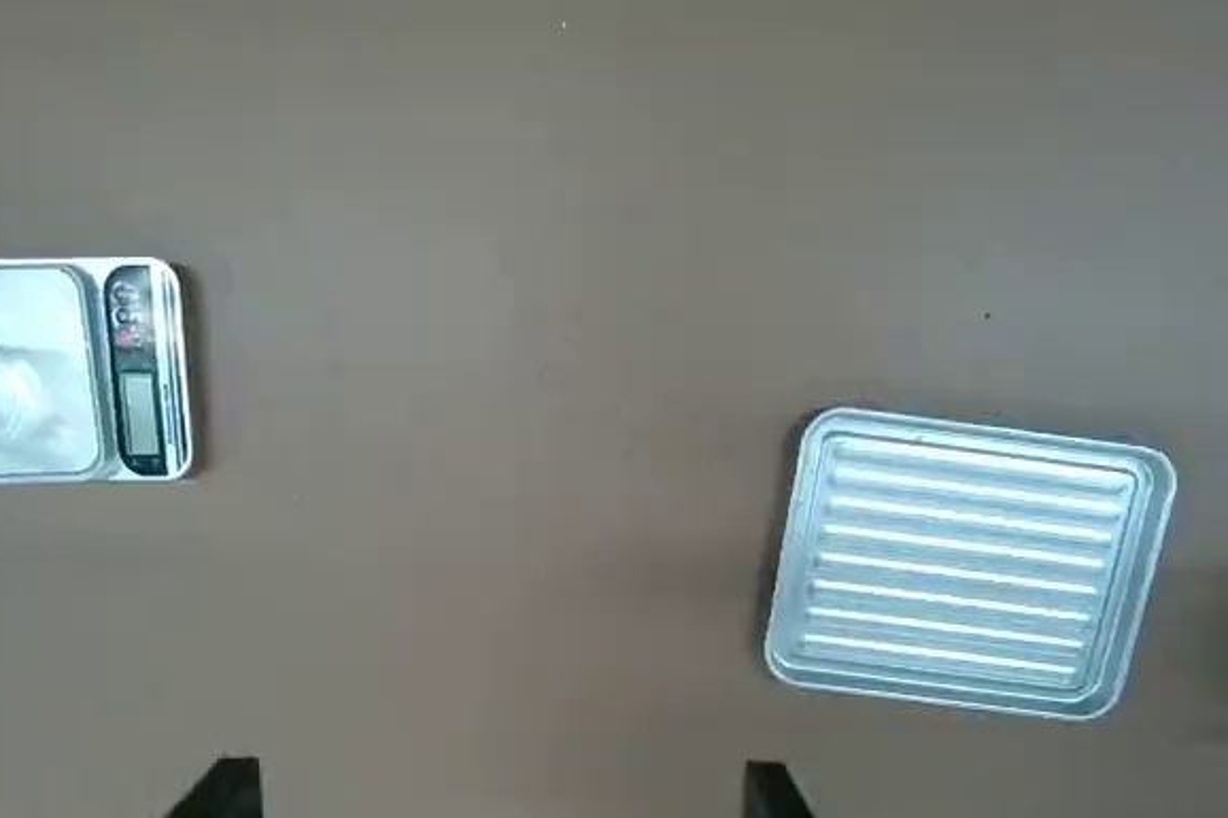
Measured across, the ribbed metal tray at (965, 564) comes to 0.26 metres.
